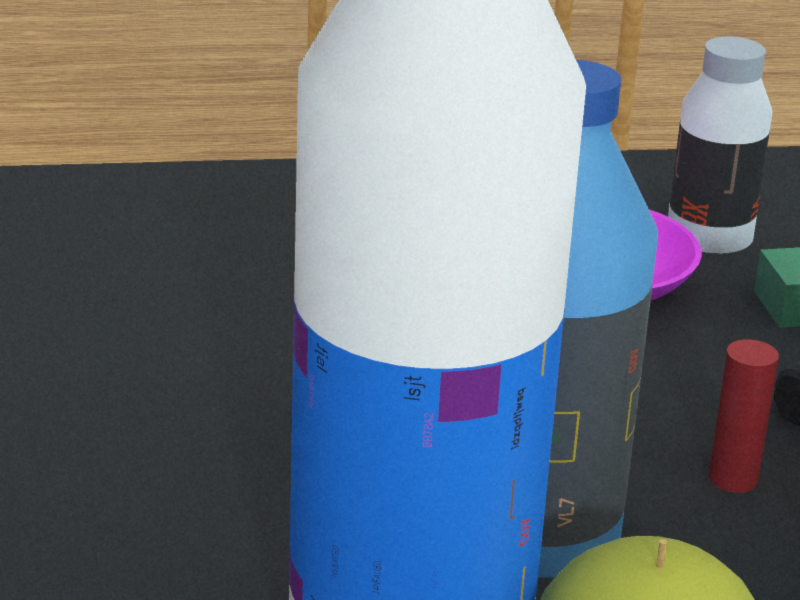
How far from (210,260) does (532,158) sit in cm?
42.3

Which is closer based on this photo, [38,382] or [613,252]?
[613,252]

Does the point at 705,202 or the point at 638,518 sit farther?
the point at 705,202

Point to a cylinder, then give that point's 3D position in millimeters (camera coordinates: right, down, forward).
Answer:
(743, 415), at (141, 47, 781)

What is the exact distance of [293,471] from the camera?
0.64 meters

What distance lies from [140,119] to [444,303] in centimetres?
240.0

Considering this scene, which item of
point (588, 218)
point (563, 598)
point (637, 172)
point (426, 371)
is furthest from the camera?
point (637, 172)

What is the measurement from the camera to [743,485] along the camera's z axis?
2.621 ft

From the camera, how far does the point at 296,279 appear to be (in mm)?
606

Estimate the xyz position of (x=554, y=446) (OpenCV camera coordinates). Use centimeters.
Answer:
(5.8, 5.5, 71.4)

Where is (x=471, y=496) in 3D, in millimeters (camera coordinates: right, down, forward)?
(23, 63, 609)

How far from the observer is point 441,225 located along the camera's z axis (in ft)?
1.83

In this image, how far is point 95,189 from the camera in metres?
1.02

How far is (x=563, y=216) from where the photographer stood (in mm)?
582

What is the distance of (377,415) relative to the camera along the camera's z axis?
593 mm

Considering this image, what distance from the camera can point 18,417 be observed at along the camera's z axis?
0.83 m

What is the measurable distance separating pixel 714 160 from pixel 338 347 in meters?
0.42

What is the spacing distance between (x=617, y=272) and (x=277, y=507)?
18.6cm
